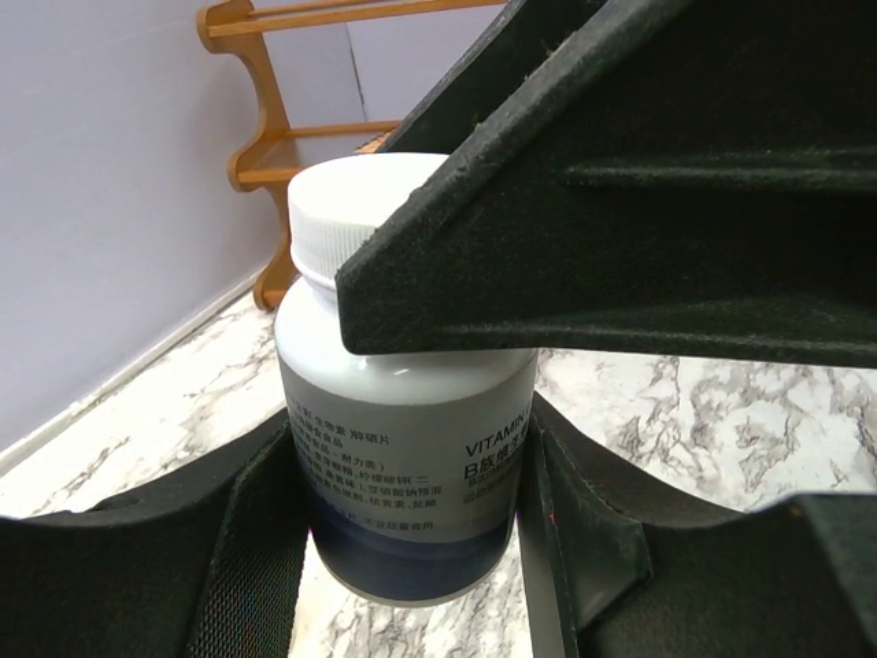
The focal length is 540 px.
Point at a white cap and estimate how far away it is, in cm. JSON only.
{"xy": [343, 198], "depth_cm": 8.2}
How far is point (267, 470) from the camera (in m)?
0.097
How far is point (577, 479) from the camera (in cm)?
8.5
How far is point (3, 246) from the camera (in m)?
0.488
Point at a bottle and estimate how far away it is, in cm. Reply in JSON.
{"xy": [409, 439], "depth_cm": 8.8}
